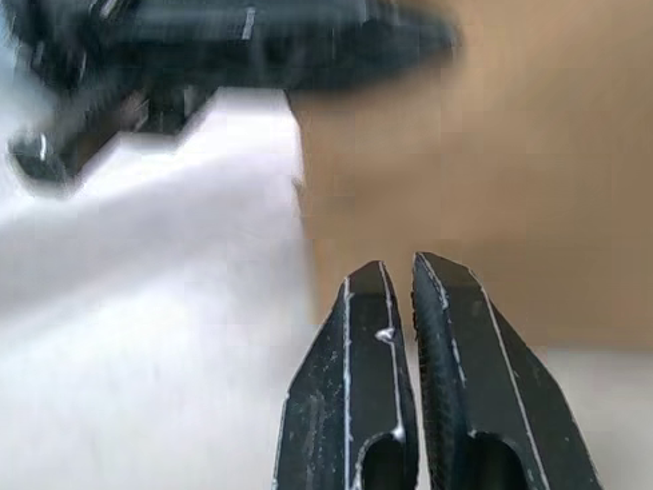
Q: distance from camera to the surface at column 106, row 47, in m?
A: 0.126 m
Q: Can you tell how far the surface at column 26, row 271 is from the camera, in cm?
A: 22.8 cm
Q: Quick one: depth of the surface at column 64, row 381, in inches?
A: 7.3 in
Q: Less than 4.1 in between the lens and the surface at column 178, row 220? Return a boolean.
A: False
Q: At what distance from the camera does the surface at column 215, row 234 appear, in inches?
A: 8.8 in
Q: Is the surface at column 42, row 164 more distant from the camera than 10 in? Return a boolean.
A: False
